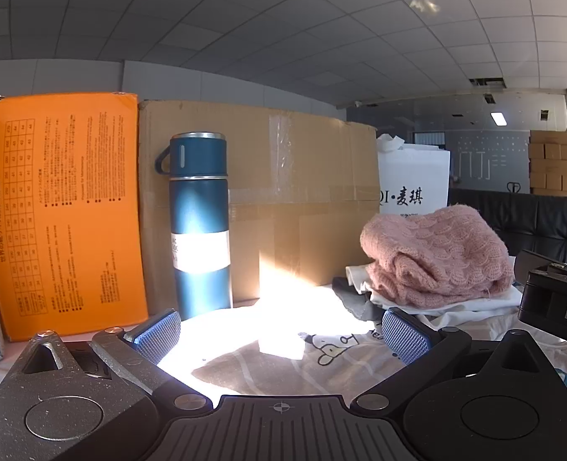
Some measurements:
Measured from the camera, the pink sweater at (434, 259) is 0.310 m away.
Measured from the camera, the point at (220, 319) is 0.311 m away.
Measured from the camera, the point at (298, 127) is 0.459 m away.
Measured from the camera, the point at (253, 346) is 0.263 m away.
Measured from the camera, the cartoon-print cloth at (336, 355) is 0.259 m away.
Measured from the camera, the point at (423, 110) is 5.298 m away.
